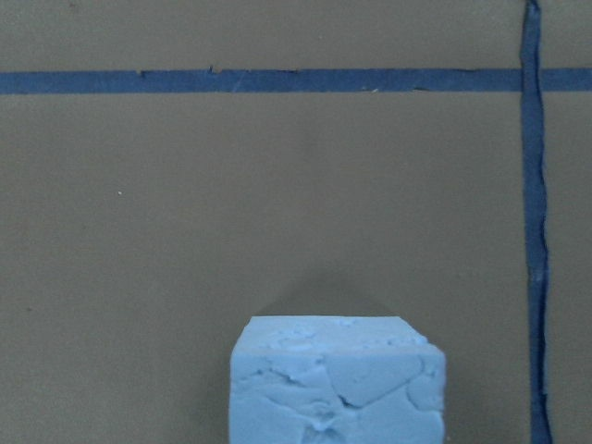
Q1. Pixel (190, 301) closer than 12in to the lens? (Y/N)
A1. Y

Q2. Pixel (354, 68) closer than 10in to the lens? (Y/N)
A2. Y

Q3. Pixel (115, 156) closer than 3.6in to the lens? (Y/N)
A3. N

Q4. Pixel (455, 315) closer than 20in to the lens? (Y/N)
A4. Y

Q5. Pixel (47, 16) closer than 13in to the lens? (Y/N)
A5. Y

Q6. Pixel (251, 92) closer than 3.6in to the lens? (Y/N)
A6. N

